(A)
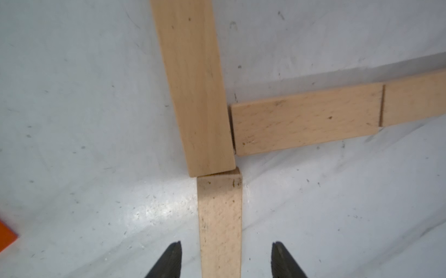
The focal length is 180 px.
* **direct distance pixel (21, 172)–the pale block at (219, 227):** 5.0 inches
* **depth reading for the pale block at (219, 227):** 4.7 inches
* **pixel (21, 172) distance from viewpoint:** 4.5 inches
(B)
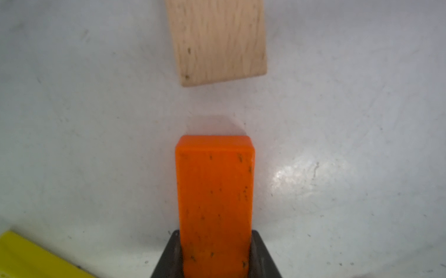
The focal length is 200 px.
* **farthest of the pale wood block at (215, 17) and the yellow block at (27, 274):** the yellow block
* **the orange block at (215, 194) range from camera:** 2.9 inches
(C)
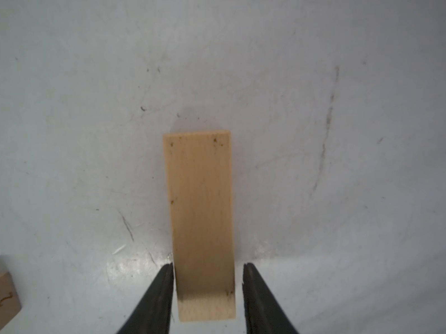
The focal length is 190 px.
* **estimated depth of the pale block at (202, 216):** 3.3 inches
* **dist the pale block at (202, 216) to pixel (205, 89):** 2.2 inches
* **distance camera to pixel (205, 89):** 3.5 inches
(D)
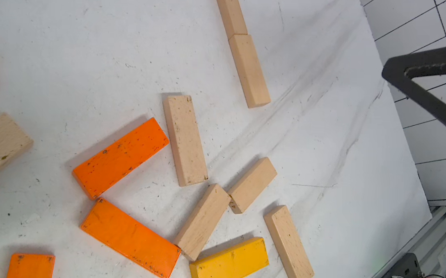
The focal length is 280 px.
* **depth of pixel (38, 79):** 8.8 inches
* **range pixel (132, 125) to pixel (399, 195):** 19.9 inches
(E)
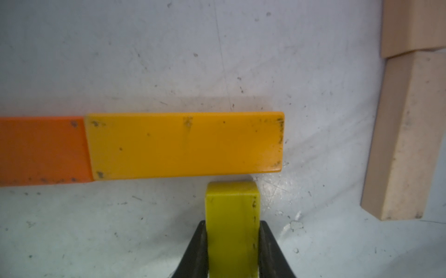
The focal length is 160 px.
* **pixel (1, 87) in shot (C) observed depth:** 3.1 inches
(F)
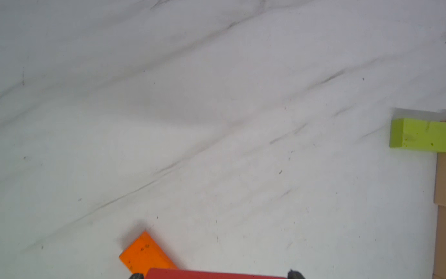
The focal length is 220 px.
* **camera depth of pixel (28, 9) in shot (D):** 9.2 inches
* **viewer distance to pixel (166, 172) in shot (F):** 8.2 inches
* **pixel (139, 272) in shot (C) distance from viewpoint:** 4.0 inches
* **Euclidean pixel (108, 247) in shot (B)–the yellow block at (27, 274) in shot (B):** 1.3 inches
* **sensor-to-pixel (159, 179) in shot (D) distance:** 10.6 inches
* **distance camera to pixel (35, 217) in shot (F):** 7.4 inches
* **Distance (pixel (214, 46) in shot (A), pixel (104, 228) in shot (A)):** 5.2 inches
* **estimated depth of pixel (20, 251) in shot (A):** 5.0 inches
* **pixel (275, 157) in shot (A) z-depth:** 4.9 inches
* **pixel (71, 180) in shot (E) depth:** 2.7 inches
